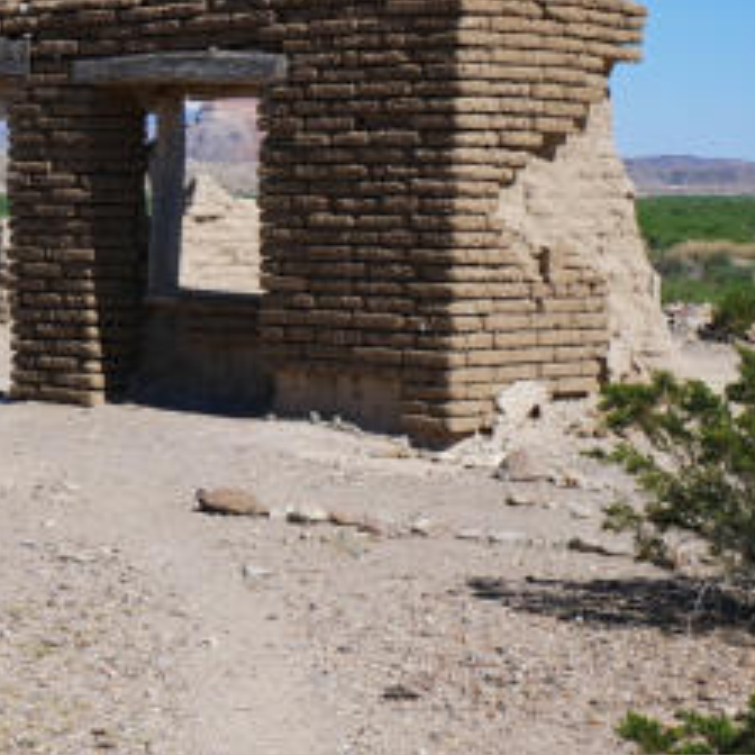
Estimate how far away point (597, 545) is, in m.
10.807
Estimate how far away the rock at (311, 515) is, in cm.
1171.0
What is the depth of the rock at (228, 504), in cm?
1209.9
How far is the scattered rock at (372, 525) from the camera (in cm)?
1147.4
